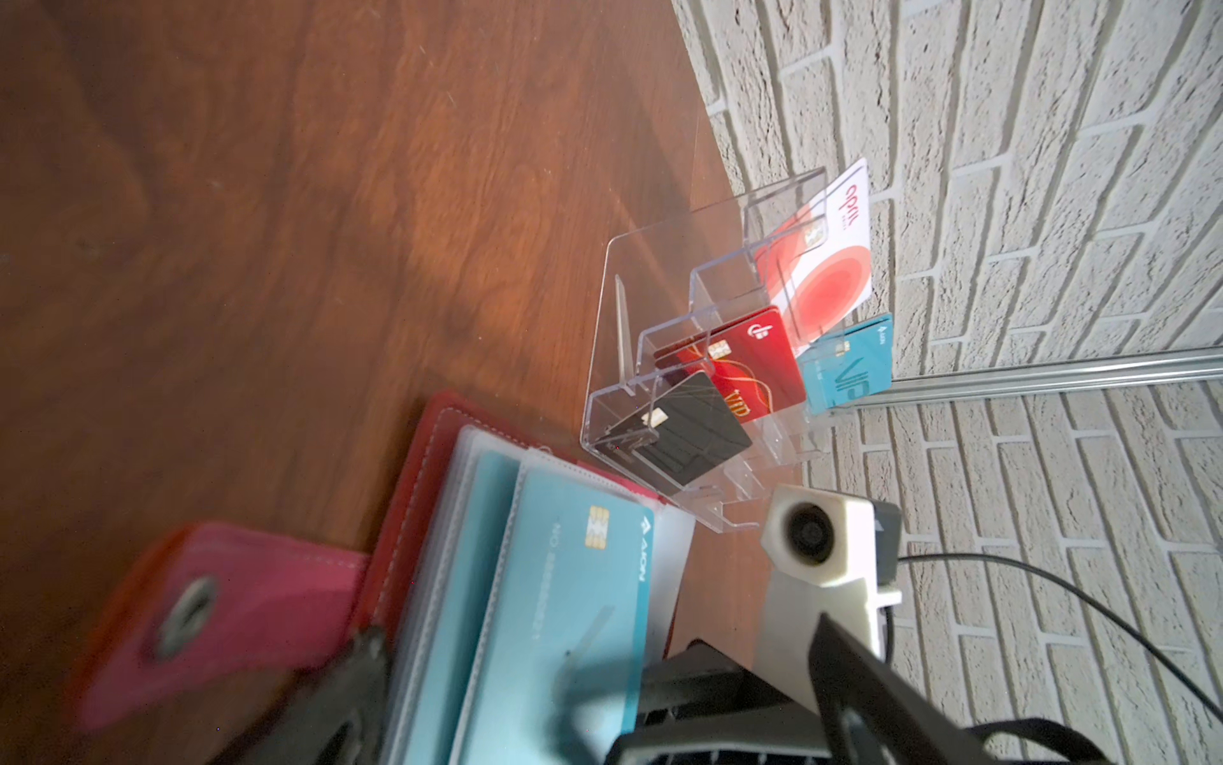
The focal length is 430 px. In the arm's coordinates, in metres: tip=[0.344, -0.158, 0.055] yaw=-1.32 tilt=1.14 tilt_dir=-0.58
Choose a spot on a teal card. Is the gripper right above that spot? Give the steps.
Teal card: at (569, 597)
Where the gripper would land: (526, 632)
Offset right in the image ~ 0.014 m
Offset up in the image ~ 0.006 m
Image right, in the arm's axes = (cos(yaw), sin(yaw)) = (cos(-1.32), sin(-1.32)) = (0.248, -0.969)
Image up, in the arm's axes = (-sin(yaw), cos(yaw)) = (0.969, 0.248)
Move = offset right * image right + offset up * image up = 0.014 * (0.248, -0.969) + 0.006 * (0.969, 0.248) = (0.009, -0.012) m
New position = tip + move = (0.344, -0.158) + (0.009, -0.012) = (0.353, -0.170) m
Distance to move = sqrt(0.009**2 + (-0.012)**2) = 0.015 m
Lined up (within 0.02 m)? 0.015 < 0.02, so yes
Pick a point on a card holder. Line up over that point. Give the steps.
Card holder: at (403, 517)
Where the gripper would land: (526, 632)
Offset right in the image ~ -0.018 m
Offset up in the image ~ 0.026 m
Image right, in the arm's axes = (cos(yaw), sin(yaw)) = (cos(-1.32), sin(-1.32)) = (0.248, -0.969)
Image up, in the arm's axes = (-sin(yaw), cos(yaw)) = (0.969, 0.248)
Move = offset right * image right + offset up * image up = -0.018 * (0.248, -0.969) + 0.026 * (0.969, 0.248) = (0.021, 0.024) m
New position = tip + move = (0.344, -0.158) + (0.021, 0.024) = (0.365, -0.134) m
Distance to move = sqrt(0.021**2 + 0.024**2) = 0.032 m
Lined up to begin with (within 0.02 m)? 0.032 >= 0.02, so no
